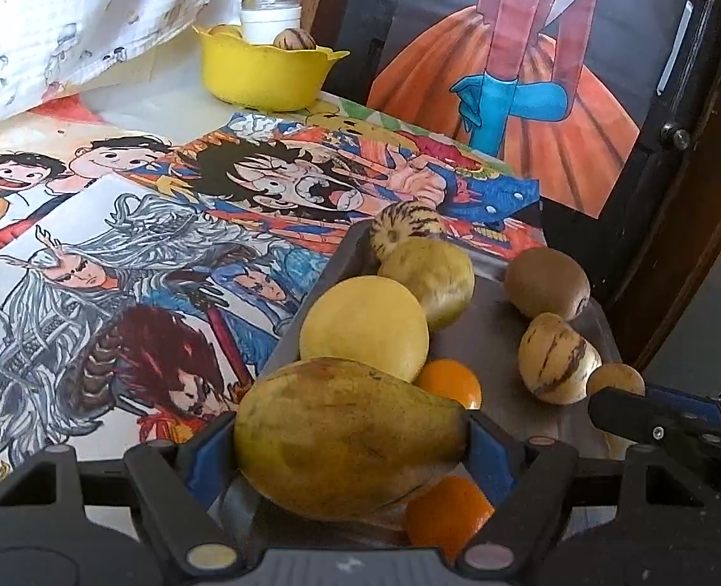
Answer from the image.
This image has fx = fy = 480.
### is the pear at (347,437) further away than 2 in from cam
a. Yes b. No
a.

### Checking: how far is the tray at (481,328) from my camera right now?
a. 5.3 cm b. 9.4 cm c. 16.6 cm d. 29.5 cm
d.

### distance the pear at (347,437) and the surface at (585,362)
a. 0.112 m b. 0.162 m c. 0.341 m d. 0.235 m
b.

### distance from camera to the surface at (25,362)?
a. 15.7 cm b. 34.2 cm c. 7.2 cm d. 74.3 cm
a.

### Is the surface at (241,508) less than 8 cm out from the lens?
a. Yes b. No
b.

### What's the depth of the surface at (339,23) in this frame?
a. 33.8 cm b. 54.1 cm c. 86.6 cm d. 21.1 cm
c.

